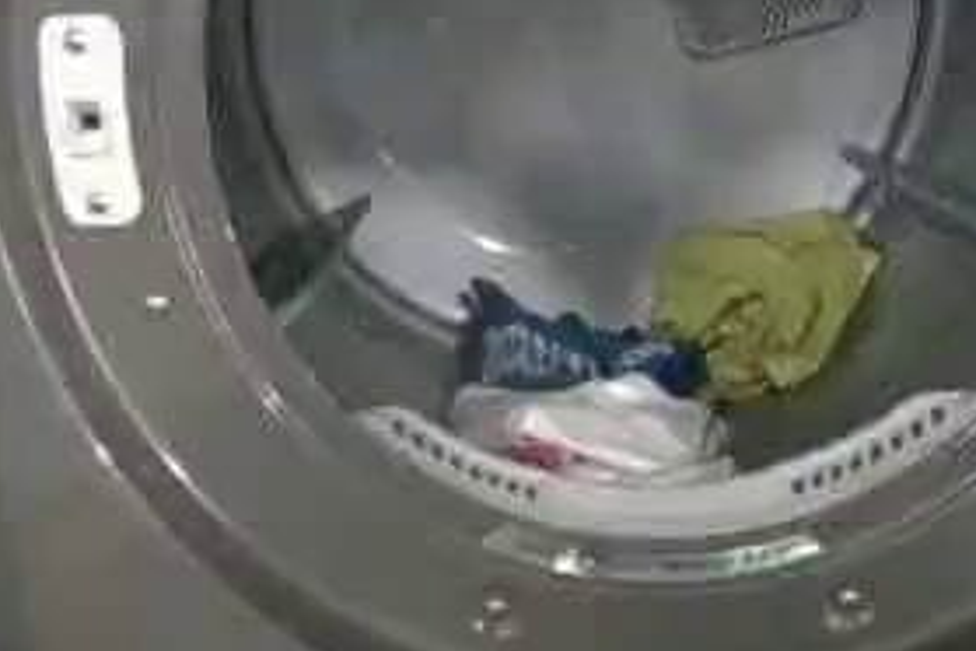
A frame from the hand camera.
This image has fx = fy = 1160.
Width of the olive-green garment please. Reply in plain English.
Probably around 33 millimetres.
The olive-green garment is how far from the camera? Reply in plain English.
Its depth is about 183 millimetres.
